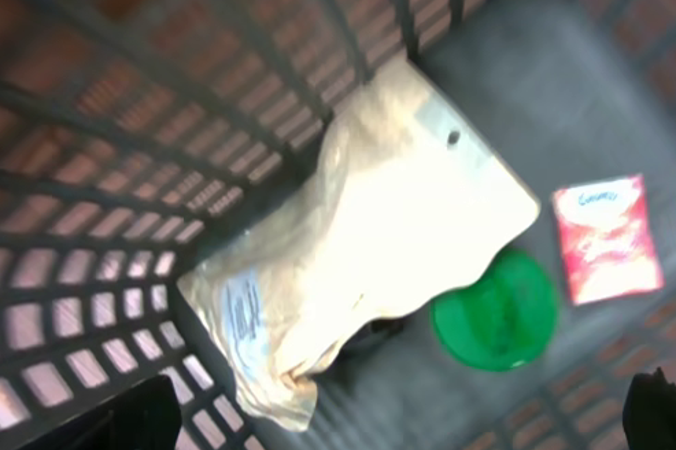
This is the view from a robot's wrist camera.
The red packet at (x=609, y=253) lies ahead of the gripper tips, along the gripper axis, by 17.3 cm.
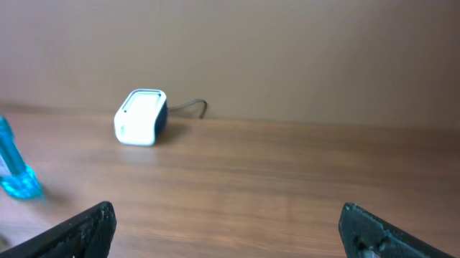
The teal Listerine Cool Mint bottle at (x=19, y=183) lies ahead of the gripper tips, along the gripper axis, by 21.2 cm.
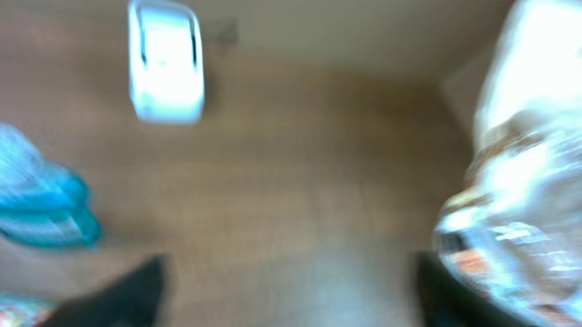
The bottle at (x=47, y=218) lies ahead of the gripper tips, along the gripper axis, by 10.6 cm.
